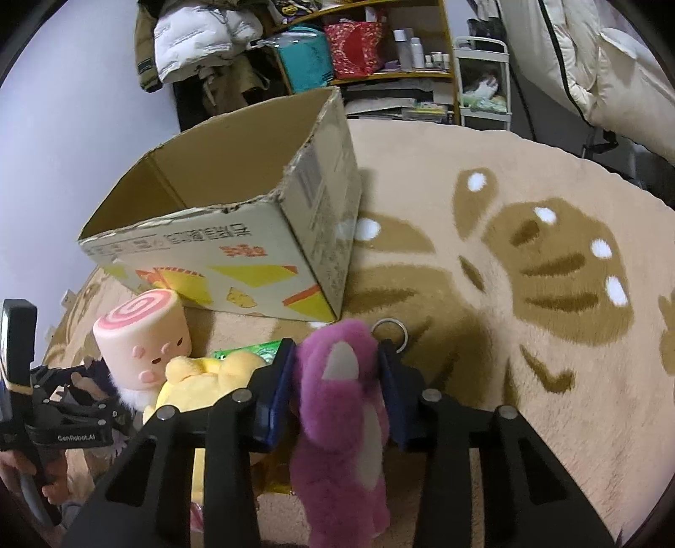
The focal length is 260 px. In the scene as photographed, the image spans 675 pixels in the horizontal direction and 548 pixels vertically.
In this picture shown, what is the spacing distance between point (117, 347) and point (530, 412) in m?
0.26

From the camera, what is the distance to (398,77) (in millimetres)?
747

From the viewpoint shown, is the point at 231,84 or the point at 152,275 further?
the point at 231,84

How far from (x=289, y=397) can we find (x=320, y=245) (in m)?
0.08

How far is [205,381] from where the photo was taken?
103mm

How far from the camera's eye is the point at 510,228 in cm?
17.4

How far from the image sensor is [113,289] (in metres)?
0.28

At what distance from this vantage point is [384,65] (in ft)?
2.53

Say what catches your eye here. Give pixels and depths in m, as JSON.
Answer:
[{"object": "purple plush bear", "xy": [342, 405], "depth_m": 0.086}, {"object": "rug", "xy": [549, 337], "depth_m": 0.126}]

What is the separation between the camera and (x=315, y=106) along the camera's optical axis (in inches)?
6.85

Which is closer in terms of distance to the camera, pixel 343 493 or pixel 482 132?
pixel 343 493

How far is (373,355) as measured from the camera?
0.11m

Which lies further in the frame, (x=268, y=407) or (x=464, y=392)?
(x=464, y=392)

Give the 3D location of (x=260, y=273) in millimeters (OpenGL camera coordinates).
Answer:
(-40, 3, -133)

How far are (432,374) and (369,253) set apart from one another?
0.10 meters

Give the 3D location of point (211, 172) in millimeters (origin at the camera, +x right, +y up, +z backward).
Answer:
(-138, 120, -248)

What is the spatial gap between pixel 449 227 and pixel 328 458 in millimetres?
188

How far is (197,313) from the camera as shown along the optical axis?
21.3 cm
